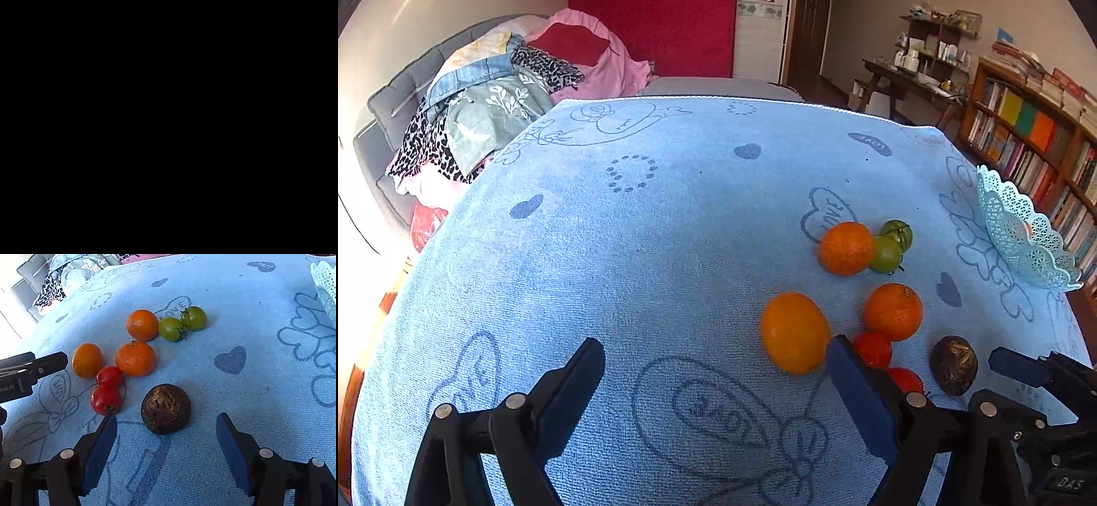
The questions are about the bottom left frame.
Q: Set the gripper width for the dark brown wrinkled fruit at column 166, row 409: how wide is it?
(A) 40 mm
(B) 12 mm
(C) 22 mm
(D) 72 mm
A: A
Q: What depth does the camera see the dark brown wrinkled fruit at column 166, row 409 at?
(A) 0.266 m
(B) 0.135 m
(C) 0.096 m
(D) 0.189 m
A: B
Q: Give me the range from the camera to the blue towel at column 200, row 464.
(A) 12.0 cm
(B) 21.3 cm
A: A
